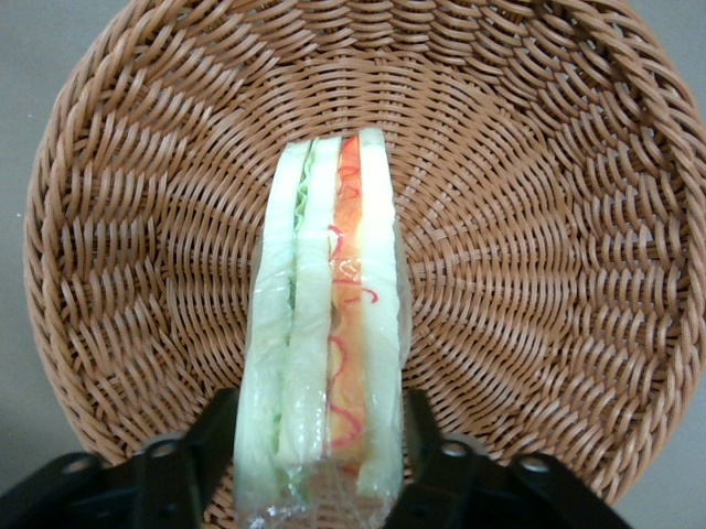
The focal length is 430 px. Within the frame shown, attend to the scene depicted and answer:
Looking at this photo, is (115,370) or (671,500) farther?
(671,500)

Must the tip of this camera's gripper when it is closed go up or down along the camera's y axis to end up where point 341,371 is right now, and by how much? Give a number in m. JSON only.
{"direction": "up", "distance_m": 0.022}

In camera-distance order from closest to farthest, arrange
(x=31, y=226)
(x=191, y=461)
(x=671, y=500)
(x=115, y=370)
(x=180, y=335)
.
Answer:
1. (x=191, y=461)
2. (x=31, y=226)
3. (x=115, y=370)
4. (x=180, y=335)
5. (x=671, y=500)

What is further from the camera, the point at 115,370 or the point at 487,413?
the point at 487,413

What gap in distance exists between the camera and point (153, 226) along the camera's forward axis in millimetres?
219

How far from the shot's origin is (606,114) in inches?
7.12

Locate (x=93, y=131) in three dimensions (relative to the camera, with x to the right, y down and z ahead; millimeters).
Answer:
(-110, -58, 178)

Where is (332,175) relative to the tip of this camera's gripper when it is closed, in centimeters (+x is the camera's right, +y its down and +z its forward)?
(0.3, -8.9, 0.3)

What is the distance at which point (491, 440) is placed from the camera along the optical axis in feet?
0.75

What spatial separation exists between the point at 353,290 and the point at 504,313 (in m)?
0.11

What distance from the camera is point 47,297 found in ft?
0.60

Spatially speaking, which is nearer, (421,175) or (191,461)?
(191,461)

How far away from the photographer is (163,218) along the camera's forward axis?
220 mm

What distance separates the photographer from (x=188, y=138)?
21.0 centimetres

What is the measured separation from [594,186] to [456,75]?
8.5cm

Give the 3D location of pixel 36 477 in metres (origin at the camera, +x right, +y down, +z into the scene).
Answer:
(-0.076, 0.049, 0.101)

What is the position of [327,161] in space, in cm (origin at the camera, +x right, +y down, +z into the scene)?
(-1.2, -4.4, 17.2)

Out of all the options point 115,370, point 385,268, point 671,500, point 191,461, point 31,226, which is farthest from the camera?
point 671,500

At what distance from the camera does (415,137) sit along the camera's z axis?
212 mm

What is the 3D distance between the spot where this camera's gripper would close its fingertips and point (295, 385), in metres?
0.04

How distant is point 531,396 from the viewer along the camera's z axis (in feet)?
0.75

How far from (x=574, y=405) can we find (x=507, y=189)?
0.367ft

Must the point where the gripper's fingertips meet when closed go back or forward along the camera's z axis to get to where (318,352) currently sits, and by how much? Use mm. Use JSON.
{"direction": "back", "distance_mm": 35}

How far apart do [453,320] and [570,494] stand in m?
0.13

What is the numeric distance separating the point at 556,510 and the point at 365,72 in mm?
193

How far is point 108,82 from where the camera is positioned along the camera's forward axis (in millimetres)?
171

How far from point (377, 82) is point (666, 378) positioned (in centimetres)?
18.7
